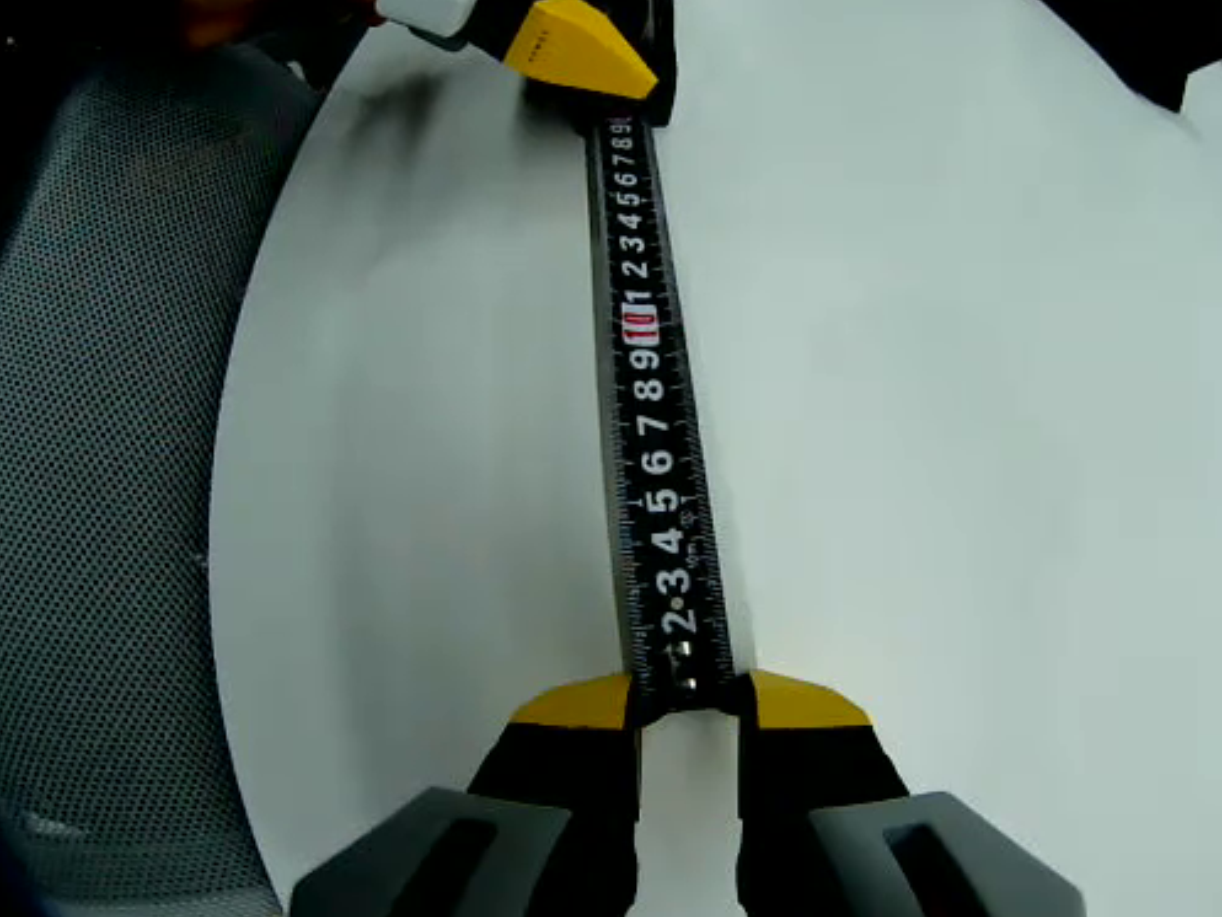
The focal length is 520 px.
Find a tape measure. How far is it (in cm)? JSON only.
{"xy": [662, 515], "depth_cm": 11.8}
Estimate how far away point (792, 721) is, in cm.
8.1
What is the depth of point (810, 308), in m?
0.16
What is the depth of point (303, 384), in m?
0.15
